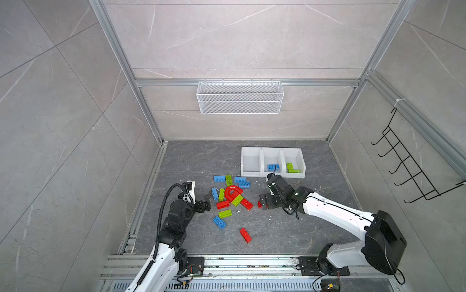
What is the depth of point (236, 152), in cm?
116.4
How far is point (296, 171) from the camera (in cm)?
105.2
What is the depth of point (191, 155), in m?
1.149
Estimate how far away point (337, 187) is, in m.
1.001
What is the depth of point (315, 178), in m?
1.039
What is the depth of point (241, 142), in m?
1.225
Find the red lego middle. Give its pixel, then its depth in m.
(248, 205), 0.915 m
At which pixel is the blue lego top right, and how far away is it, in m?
(243, 185), 0.987 m
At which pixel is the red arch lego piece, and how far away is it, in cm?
(231, 192), 97.2 cm
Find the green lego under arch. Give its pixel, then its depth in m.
(237, 200), 0.930 m
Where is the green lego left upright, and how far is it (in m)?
(221, 195), 0.938 m
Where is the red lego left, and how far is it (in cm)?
(224, 204), 91.9 cm
